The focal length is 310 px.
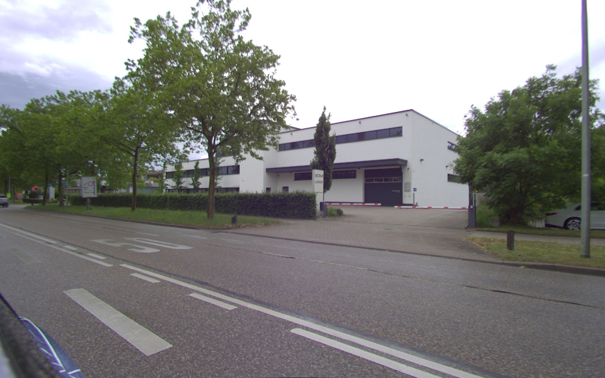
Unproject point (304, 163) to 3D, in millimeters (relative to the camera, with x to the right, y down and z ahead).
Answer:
(783, -2954, 38758)

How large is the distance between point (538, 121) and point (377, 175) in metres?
19.4

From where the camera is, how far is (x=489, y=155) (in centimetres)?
1537

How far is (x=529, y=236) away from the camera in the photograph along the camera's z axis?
12.0 metres

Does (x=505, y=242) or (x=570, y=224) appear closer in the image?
(x=505, y=242)

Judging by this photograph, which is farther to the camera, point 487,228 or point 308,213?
point 308,213

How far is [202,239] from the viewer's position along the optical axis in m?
11.9

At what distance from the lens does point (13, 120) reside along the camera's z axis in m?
36.3

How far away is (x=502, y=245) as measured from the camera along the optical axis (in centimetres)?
942

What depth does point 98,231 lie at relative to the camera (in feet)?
47.3

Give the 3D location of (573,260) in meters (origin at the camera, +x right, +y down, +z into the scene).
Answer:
(6.54, 1.66, 7.46)

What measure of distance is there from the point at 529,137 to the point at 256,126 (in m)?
13.9

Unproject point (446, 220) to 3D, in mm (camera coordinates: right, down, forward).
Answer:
(8969, 1904, 18960)

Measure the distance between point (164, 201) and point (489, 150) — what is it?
2799cm

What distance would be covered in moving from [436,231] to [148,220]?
57.9 ft

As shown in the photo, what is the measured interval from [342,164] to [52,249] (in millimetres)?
26825

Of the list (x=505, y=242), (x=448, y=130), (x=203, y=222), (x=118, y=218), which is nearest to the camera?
(x=505, y=242)

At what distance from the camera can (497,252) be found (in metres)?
8.76

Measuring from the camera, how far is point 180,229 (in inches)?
669

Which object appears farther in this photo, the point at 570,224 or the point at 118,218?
the point at 118,218

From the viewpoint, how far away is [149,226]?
19.5m

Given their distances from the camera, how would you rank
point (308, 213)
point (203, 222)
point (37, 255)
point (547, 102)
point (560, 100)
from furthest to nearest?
1. point (308, 213)
2. point (203, 222)
3. point (547, 102)
4. point (560, 100)
5. point (37, 255)

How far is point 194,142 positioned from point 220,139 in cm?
382
